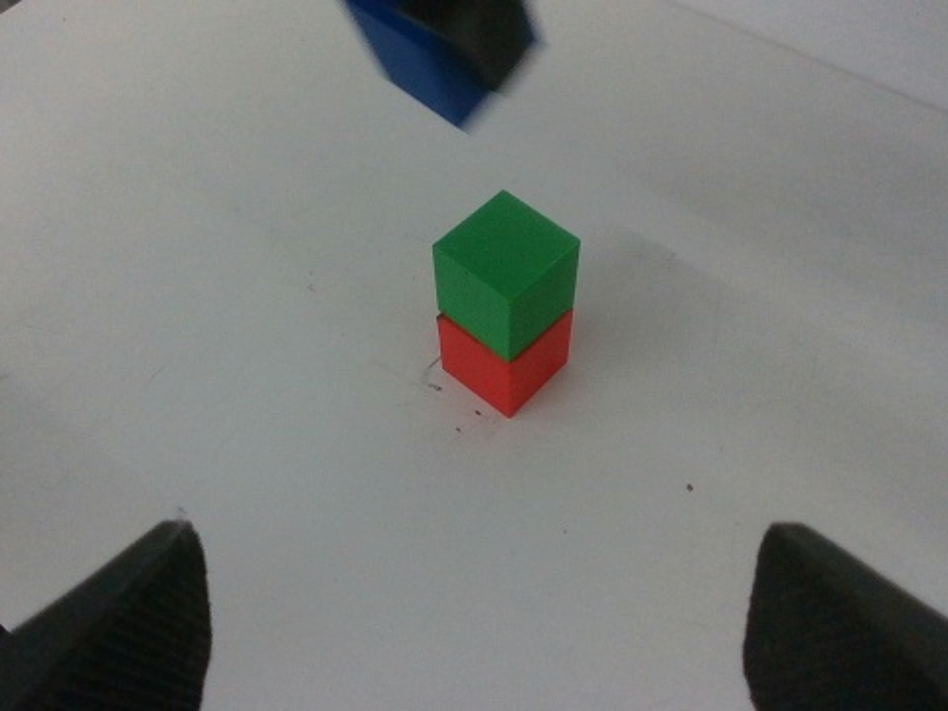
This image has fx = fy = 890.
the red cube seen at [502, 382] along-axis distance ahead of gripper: 329mm
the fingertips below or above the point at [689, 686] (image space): above
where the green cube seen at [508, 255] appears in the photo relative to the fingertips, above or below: above
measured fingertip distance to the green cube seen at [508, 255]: 309mm
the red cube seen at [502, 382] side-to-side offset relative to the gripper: right: 33mm
